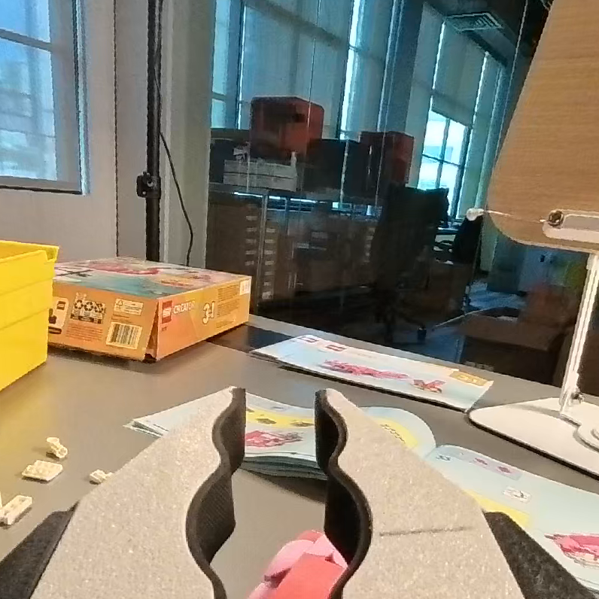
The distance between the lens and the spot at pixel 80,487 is 12.7 inches.
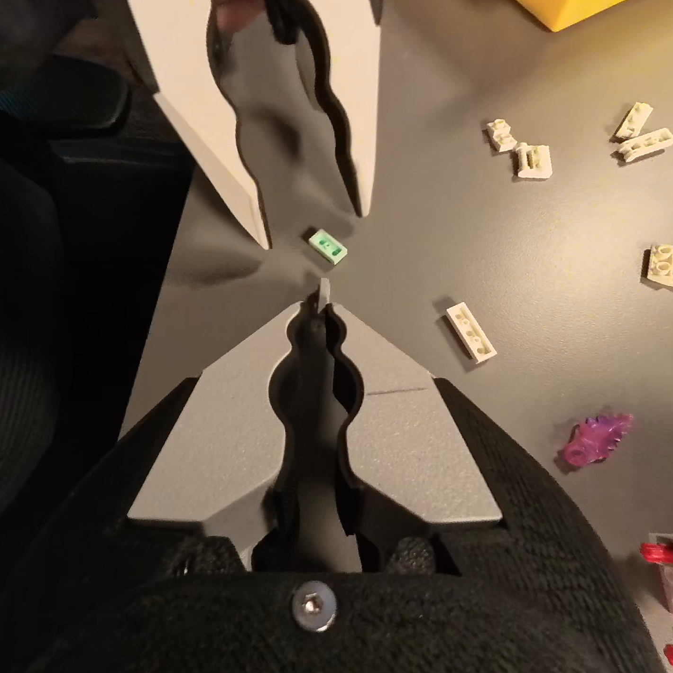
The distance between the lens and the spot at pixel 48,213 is 9.6 inches.
